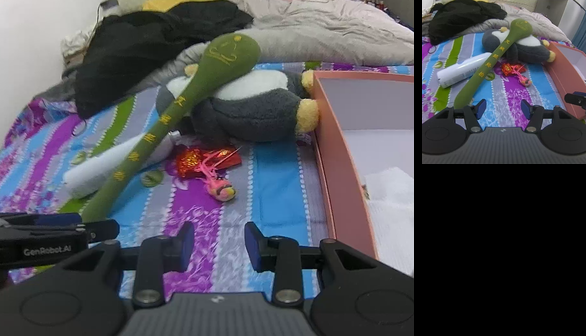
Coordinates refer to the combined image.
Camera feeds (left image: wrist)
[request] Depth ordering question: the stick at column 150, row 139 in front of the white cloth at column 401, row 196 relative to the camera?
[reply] no
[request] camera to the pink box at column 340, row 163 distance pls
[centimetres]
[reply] I'd say 22.1 centimetres.
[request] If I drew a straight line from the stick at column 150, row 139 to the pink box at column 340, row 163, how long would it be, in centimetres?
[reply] Somewhere around 26.5 centimetres.
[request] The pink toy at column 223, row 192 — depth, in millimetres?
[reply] 324 millimetres, roughly.
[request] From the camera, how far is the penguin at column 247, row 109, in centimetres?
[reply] That's 33.5 centimetres.
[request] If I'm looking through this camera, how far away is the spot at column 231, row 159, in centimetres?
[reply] That's 38.6 centimetres.
